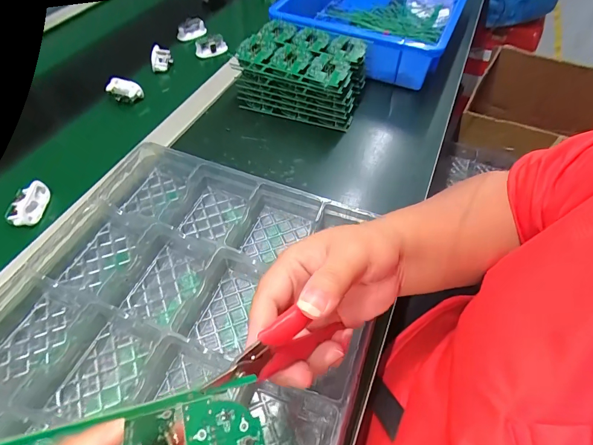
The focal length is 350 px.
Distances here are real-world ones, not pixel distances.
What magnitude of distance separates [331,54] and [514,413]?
1.539ft

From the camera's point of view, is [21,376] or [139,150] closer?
[21,376]

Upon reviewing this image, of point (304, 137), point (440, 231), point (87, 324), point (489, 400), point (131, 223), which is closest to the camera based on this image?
point (489, 400)

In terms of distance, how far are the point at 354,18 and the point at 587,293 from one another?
64.8 cm

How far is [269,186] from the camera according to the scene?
0.383 metres

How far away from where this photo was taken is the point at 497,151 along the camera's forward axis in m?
0.845

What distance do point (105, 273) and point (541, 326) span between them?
1.197 feet

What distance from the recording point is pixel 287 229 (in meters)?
0.385

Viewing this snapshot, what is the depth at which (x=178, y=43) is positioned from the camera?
69.3 cm

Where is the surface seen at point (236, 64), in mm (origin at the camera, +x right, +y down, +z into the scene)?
(-87, -228, 508)

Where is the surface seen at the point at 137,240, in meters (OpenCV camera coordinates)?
(-0.169, 0.020, 0.375)

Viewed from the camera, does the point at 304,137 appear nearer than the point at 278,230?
No

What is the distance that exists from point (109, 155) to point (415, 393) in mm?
660

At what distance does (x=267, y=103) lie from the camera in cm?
53.1

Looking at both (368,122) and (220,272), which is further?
(368,122)

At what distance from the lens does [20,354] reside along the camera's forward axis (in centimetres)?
30.6

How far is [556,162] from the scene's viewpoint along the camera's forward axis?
0.912 ft

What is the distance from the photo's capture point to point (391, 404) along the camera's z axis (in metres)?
0.332

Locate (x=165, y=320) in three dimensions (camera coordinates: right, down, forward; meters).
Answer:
(-0.121, 0.090, 0.326)

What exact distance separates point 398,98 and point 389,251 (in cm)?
45.1

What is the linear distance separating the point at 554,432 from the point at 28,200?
0.519m

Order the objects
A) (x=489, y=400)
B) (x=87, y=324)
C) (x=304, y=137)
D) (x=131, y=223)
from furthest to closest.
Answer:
(x=304, y=137), (x=131, y=223), (x=87, y=324), (x=489, y=400)

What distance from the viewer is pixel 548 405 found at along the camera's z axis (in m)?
0.181
